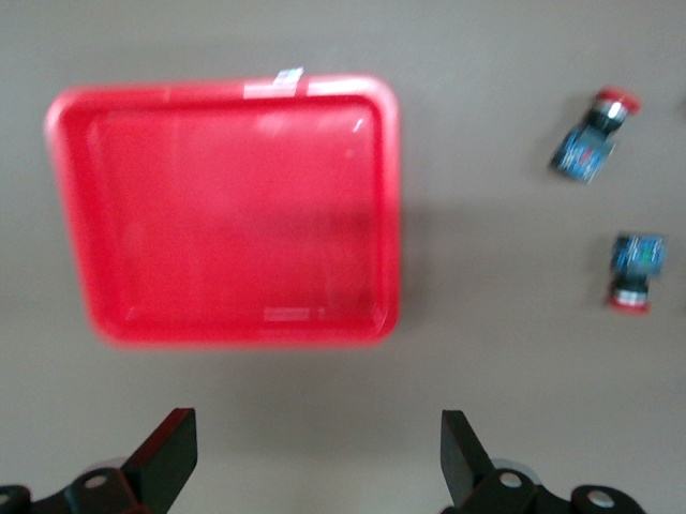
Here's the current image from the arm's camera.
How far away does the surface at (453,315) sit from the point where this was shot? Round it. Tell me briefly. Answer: Looks like 45 centimeters.
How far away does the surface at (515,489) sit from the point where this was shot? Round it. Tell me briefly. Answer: Looks like 10 centimeters.
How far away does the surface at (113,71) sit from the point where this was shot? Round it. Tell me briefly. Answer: Looks like 40 centimeters.
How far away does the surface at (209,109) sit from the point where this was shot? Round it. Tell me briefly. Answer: Looks like 40 centimeters.
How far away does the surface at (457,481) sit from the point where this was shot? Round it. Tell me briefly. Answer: Looks like 13 centimeters.
